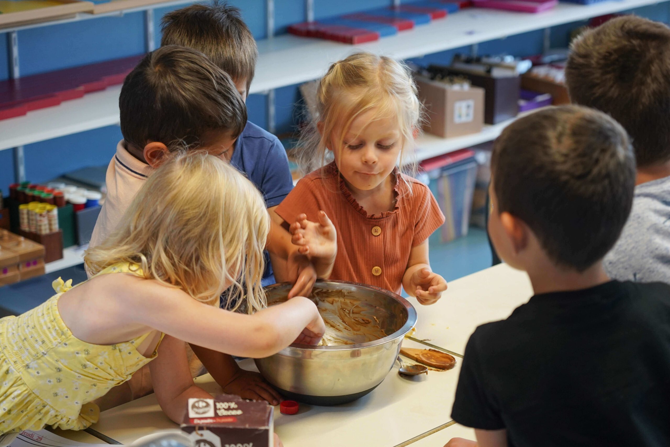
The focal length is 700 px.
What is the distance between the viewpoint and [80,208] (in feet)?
7.52

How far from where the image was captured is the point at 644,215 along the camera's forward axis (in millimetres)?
1023

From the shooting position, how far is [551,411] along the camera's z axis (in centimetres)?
78

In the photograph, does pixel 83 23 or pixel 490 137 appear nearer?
pixel 83 23

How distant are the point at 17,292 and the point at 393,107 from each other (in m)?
1.79

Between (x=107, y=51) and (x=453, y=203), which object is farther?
(x=453, y=203)

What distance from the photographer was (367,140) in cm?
141

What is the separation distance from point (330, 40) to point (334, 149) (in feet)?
5.31

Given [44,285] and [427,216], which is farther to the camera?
[44,285]

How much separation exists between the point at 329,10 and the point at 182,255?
253 centimetres

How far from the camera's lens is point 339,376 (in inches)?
42.9

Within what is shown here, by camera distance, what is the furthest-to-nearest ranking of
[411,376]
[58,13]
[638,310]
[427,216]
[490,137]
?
[490,137] → [58,13] → [427,216] → [411,376] → [638,310]

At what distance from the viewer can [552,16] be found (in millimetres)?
3414

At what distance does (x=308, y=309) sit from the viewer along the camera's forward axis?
43.4 inches

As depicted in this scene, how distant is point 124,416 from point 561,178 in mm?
797

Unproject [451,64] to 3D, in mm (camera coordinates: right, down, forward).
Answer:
(600, -814, 3572)

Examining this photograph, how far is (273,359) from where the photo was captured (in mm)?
1101

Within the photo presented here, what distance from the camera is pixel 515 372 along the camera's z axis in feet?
2.58

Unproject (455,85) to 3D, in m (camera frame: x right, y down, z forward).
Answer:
(0.56, -0.64, 3.22)

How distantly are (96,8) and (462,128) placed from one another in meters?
1.79

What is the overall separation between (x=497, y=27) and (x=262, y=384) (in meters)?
2.54

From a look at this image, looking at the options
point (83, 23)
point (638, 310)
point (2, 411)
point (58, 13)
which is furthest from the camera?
point (83, 23)

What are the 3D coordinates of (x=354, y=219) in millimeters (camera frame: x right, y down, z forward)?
(42, -9, 1510)
